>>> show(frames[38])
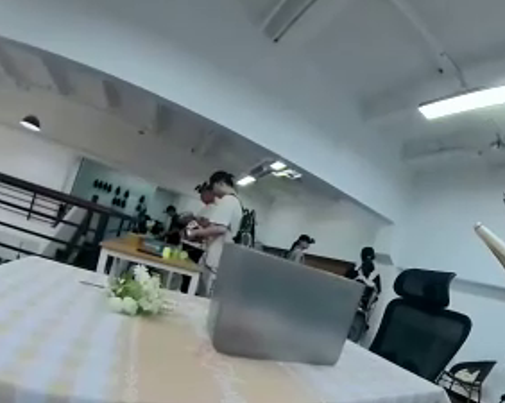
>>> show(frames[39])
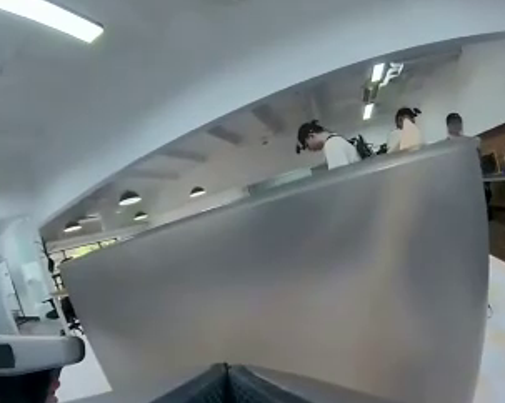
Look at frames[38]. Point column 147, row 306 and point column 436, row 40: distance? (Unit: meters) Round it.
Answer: 3.0 m
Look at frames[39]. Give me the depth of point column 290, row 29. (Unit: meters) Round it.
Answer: 2.7 m
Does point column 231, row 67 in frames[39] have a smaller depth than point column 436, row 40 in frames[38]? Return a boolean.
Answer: false
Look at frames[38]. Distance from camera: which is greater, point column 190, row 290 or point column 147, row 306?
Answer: point column 190, row 290
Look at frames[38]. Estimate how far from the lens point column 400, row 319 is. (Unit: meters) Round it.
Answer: 1.1 m
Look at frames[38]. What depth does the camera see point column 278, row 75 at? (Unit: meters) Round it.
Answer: 3.6 m
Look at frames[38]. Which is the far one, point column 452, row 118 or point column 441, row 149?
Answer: point column 441, row 149
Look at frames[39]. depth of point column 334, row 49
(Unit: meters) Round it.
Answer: 2.5 m
